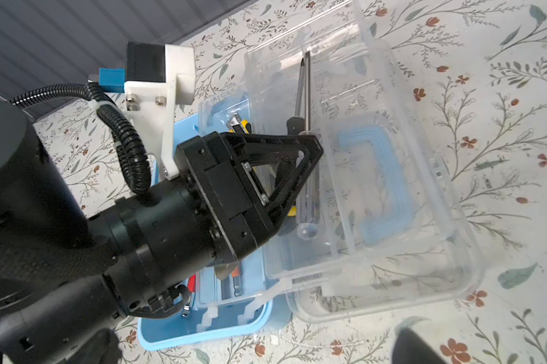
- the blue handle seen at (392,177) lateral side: Right.
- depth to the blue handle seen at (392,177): 35 cm.
